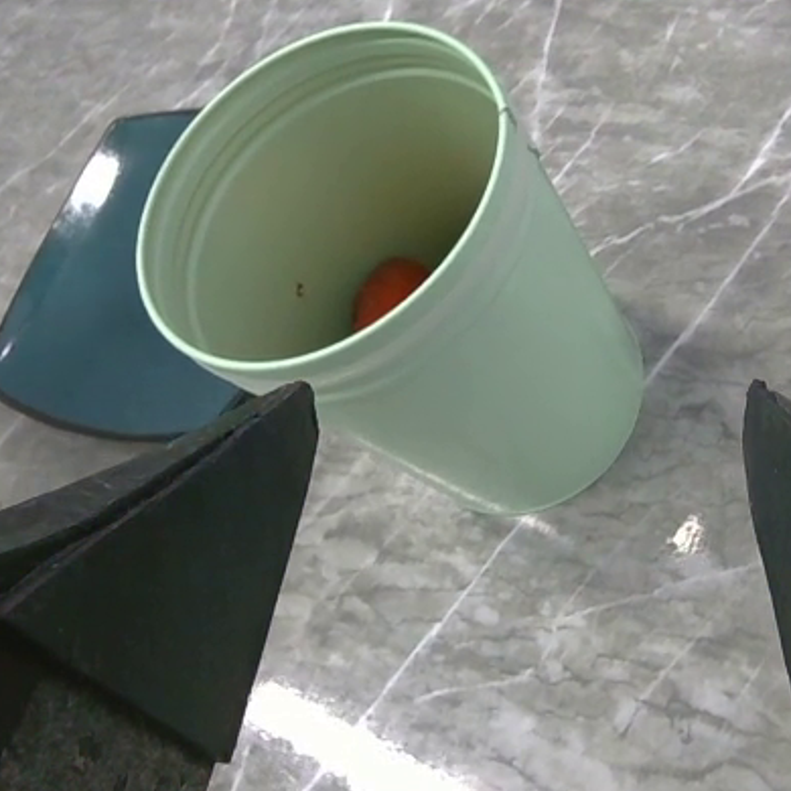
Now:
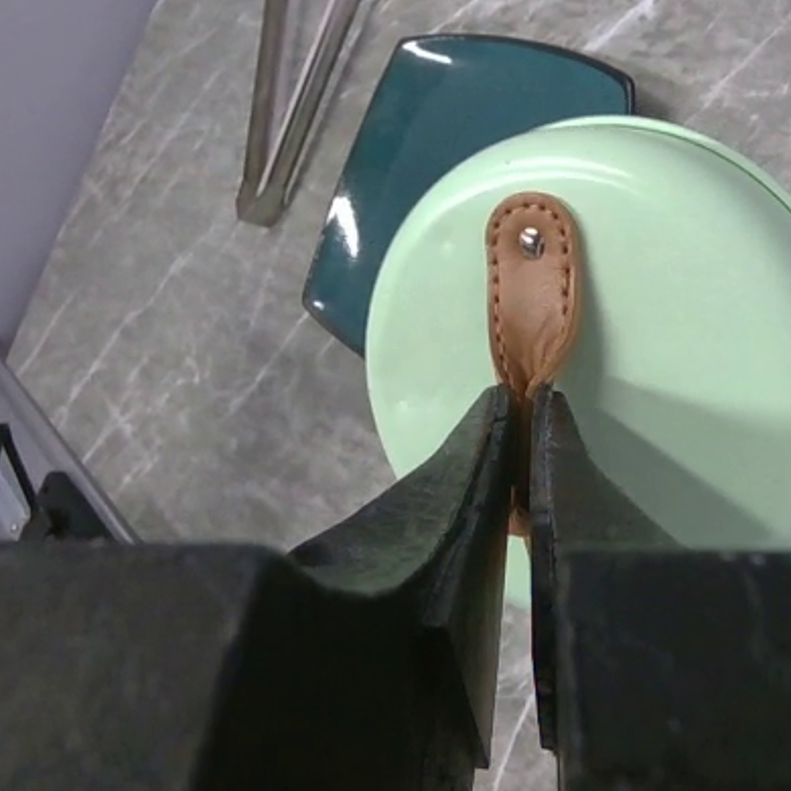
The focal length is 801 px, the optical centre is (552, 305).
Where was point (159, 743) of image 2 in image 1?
on the gripper
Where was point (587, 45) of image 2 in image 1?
hidden
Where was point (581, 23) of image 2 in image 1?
hidden
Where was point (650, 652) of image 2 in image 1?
on the gripper
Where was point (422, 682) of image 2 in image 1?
on the gripper
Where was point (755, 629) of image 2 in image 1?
on the gripper
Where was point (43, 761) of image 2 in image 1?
on the gripper
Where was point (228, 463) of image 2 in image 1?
out of view
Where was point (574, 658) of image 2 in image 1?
on the gripper
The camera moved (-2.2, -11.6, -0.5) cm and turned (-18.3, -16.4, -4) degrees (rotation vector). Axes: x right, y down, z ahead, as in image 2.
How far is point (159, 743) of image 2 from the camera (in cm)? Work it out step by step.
In image 1: it moves with the camera, so can't triangulate
Depth by eye ≈ 2.9 cm
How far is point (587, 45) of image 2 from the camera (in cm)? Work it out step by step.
In image 1: hidden, so can't triangulate
Depth by eye ≈ 41.7 cm
